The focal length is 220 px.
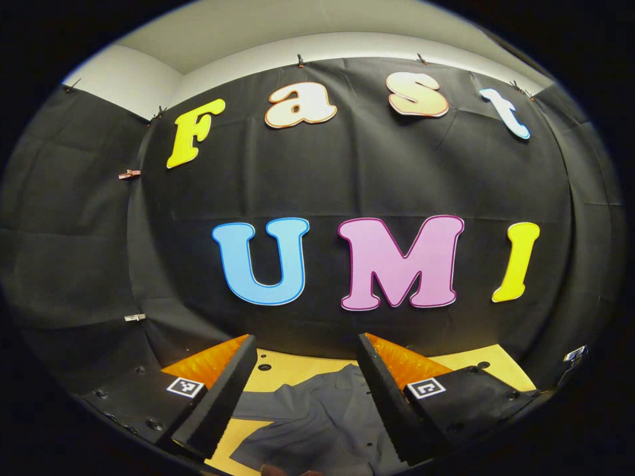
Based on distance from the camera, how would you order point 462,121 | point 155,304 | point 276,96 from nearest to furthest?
point 462,121 < point 276,96 < point 155,304

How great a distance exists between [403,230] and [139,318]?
1123 mm

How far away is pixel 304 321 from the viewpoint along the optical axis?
65.8 cm

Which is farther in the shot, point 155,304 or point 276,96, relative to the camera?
point 155,304

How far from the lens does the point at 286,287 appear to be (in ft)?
2.081

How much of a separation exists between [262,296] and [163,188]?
0.655 meters

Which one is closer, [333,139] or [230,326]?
[333,139]

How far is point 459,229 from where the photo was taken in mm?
488

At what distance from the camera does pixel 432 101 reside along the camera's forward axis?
1.433 feet

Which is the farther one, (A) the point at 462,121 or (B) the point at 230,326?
(B) the point at 230,326

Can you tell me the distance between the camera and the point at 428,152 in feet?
1.596

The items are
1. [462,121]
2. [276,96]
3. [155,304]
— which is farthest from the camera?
[155,304]

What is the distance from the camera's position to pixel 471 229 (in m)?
0.480

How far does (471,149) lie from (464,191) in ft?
0.507

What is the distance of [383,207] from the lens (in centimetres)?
54.2

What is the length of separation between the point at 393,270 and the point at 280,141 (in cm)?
55.2

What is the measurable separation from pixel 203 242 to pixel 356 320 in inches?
23.70

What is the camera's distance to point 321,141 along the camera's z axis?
56.5 centimetres

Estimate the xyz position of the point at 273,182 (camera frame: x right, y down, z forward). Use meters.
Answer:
(-0.131, -0.191, 0.605)

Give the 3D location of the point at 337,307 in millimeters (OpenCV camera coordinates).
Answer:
(62, 242, 621)

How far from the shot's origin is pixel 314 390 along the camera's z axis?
51.8cm

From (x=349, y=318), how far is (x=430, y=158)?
59.6cm

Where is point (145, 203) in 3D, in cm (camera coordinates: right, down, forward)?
(-78.4, -18.4, 72.0)
